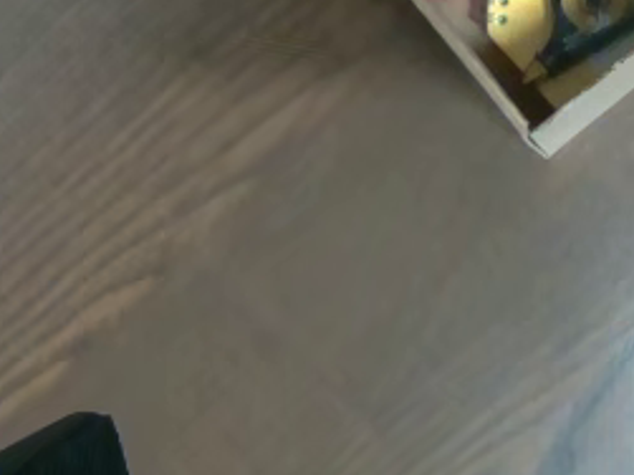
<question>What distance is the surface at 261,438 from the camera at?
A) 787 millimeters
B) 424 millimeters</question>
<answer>B)</answer>
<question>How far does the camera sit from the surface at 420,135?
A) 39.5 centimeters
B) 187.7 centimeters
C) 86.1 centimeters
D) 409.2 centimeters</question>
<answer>A)</answer>
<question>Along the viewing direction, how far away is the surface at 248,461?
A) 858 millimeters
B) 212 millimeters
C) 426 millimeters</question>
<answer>C)</answer>
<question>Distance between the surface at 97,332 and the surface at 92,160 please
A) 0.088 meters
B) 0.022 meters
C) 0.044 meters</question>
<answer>A)</answer>
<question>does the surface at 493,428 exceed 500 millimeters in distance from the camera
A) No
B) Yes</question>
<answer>A)</answer>
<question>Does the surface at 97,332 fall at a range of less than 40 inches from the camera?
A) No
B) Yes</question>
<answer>B)</answer>
